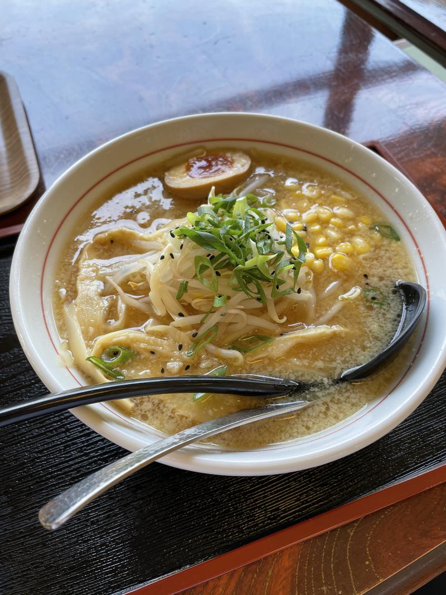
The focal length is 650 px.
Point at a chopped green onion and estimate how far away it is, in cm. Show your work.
Pixel: (251, 343)
Opposite edges: (231, 348), (274, 338)
Size in pixels = √((274 - 231)² + (348 - 338)²) = 44 px
Real size ≈ 2.4 cm
Depth = focal length · real size / size in pixels = 650 · 2.4 / 44 = 35.5 cm
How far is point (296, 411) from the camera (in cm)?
32.4
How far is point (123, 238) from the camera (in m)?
0.386
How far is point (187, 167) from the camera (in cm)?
41.6
